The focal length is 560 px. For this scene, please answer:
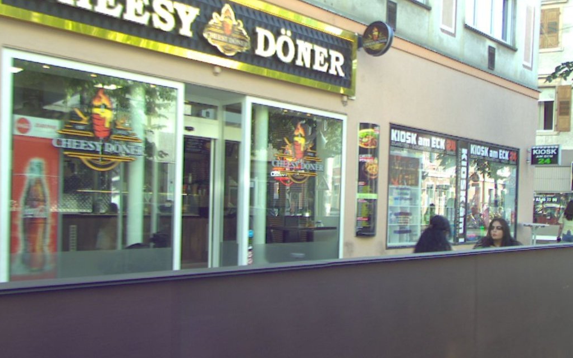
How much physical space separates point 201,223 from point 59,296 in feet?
15.2

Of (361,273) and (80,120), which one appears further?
(361,273)

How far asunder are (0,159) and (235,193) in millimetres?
6974

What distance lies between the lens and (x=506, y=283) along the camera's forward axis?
4244 mm

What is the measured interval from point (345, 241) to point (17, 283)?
5633 mm

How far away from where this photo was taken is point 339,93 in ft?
31.5

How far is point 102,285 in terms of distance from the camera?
6.45 metres

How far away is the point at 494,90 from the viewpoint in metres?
13.7

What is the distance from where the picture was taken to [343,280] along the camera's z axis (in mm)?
9632

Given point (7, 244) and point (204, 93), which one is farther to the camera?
point (204, 93)

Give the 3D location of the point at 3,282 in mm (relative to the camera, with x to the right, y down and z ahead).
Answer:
(-3014, 1055, 5634)

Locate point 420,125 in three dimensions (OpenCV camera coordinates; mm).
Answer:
(2599, -987, 11330)

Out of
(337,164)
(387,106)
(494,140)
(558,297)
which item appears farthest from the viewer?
(494,140)

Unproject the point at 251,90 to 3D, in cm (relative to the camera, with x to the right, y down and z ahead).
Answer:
(-53, -124, 821)

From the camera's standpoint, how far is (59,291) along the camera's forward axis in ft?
20.0

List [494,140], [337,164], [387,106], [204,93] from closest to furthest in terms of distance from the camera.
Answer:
1. [204,93]
2. [337,164]
3. [387,106]
4. [494,140]

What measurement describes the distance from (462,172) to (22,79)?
9.20 meters

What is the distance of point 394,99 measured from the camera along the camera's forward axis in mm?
10759

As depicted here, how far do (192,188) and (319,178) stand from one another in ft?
8.10

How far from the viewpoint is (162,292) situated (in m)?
7.05

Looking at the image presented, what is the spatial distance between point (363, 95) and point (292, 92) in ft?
5.92

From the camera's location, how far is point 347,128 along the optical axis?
9.80 meters

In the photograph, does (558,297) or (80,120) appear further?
(80,120)
